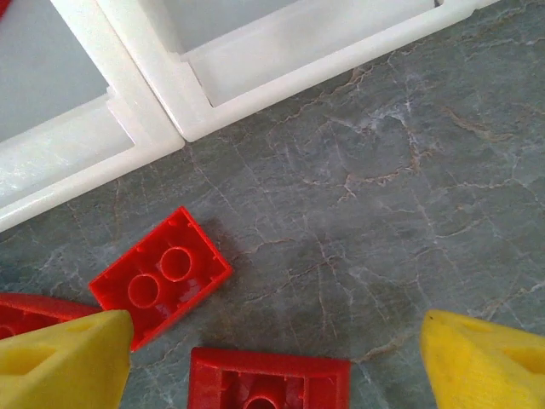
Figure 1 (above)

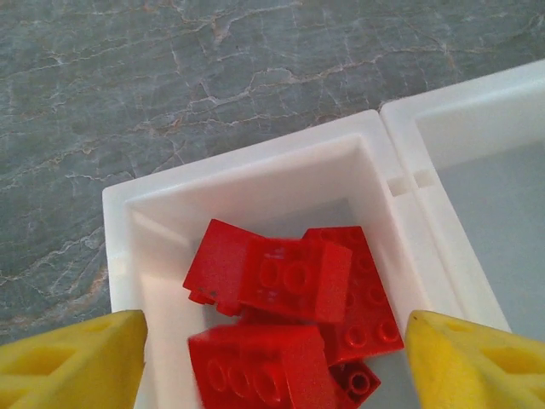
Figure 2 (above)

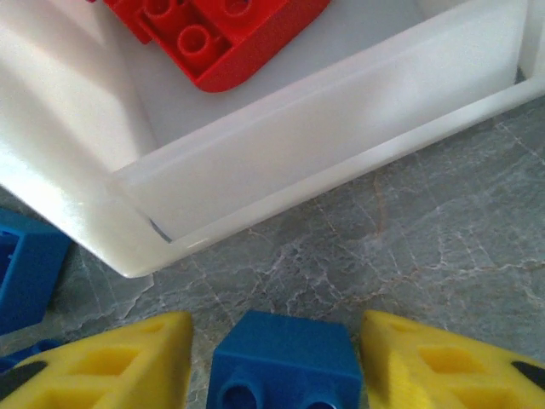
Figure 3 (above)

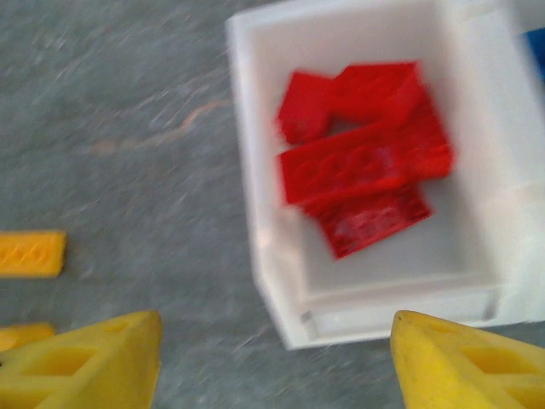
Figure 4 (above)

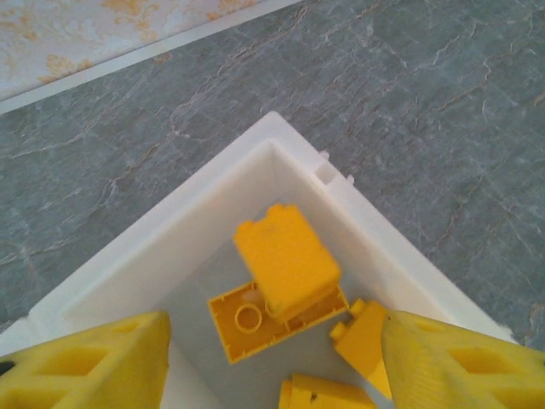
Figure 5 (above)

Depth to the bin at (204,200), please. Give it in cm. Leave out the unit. 12.9
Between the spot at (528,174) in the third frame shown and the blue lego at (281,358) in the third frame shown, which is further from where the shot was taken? spot at (528,174) in the third frame shown
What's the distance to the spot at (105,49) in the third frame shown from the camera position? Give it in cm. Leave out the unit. 10.7
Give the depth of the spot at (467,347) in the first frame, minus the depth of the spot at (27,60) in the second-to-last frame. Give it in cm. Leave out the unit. -23.9
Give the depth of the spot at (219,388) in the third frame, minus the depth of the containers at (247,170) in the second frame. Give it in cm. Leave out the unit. -6.6
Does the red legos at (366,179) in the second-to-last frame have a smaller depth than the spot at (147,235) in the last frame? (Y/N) N
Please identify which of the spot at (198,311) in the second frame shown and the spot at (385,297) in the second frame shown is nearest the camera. spot at (385,297) in the second frame shown
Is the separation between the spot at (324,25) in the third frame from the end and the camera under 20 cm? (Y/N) Y
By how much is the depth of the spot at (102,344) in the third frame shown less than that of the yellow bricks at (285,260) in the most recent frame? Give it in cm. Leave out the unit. 6.6
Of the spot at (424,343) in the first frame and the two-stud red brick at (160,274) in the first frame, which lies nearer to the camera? spot at (424,343) in the first frame
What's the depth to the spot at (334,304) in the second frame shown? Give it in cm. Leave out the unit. 13.6
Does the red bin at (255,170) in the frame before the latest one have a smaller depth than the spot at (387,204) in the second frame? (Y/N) N
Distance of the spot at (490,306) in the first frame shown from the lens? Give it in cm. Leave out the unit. 13.1
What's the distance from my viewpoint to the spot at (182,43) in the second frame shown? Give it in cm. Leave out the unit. 26.3
